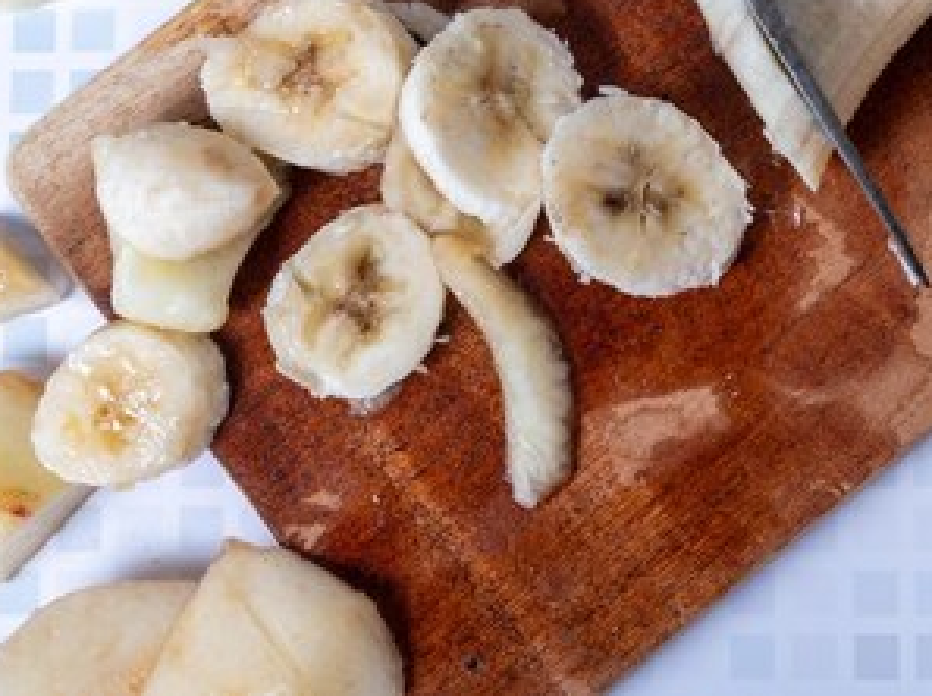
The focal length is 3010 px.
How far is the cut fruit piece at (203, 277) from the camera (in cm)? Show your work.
Opposite edges: (110, 271), (288, 193)
Real span ≈ 3.3 cm
Span in pixels = √((288 - 110)² + (271 - 193)²) = 194 px
Depth = focal length · real span / span in pixels = 3010 · 3.3 / 194 = 51.2 cm
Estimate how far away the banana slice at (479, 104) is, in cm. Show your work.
Opposite edges: (527, 13), (447, 200)
Real span ≈ 3.4 cm
Span in pixels = √((527 - 447)² + (200 - 13)²) = 203 px
Depth = focal length · real span / span in pixels = 3010 · 3.4 / 203 = 50.4 cm
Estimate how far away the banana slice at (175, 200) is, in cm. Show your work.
Opposite edges: (94, 192), (282, 192)
Real span ≈ 3.1 cm
Span in pixels = 282 - 94 = 188 px
Depth = focal length · real span / span in pixels = 3010 · 3.1 / 188 = 49.6 cm
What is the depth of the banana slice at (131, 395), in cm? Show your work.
Opposite edges: (35, 409), (228, 407)
Real span ≈ 3.3 cm
Span in pixels = √((228 - 35)² + (409 - 407)²) = 193 px
Depth = focal length · real span / span in pixels = 3010 · 3.3 / 193 = 51.5 cm
